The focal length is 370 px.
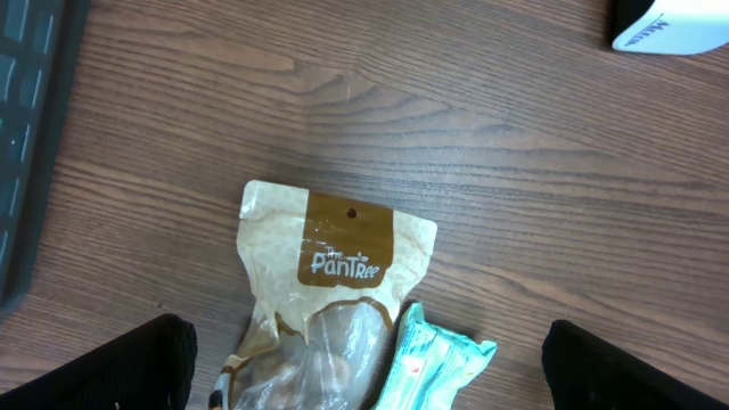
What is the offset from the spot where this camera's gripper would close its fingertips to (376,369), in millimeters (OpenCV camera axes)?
(9, 96, 198)

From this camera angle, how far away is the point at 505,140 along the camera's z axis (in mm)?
307

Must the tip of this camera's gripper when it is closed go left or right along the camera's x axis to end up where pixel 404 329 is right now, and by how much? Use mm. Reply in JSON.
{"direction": "right", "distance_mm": 31}

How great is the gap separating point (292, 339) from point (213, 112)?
0.186m

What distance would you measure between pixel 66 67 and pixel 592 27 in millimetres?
419

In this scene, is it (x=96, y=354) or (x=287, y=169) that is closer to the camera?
(x=96, y=354)

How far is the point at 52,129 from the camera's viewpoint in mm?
275

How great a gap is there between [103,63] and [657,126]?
459mm

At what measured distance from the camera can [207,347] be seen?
29.9 centimetres

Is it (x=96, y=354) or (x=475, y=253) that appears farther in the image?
(x=475, y=253)

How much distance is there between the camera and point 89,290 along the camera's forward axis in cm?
29.2

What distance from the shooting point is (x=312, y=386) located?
0.889ft

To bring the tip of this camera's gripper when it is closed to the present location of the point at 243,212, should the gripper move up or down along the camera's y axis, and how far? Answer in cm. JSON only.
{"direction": "up", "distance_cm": 3.0}

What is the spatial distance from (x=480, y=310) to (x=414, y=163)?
0.136 metres

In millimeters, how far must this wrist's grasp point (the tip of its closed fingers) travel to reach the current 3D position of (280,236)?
161

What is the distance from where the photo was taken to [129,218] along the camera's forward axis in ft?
0.955

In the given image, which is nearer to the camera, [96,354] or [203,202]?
[96,354]

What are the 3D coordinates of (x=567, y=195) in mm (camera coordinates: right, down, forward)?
(171, -9, 312)

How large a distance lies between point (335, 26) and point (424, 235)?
0.182 m

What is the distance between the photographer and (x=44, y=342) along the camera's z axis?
292mm

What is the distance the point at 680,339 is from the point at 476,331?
0.185m

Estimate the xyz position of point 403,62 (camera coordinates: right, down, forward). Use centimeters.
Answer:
(3.1, -11.7, 29.9)

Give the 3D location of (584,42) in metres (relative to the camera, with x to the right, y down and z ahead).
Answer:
(0.184, -0.137, 0.308)

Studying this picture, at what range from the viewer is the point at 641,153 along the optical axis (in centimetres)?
31.4

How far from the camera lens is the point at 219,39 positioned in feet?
0.952
